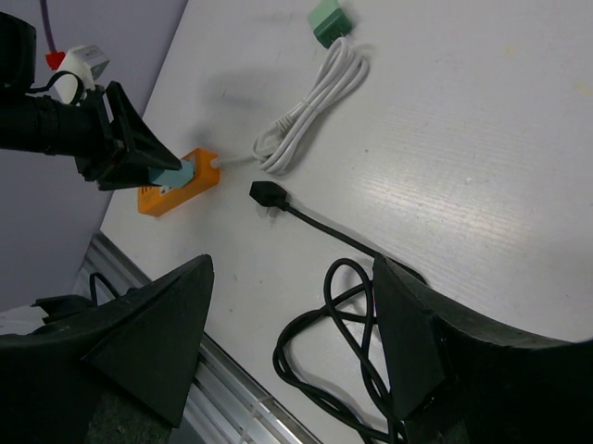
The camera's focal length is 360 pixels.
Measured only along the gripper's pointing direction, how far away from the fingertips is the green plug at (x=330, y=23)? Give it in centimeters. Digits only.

35.8

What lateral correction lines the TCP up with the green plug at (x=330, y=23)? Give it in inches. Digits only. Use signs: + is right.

1.3

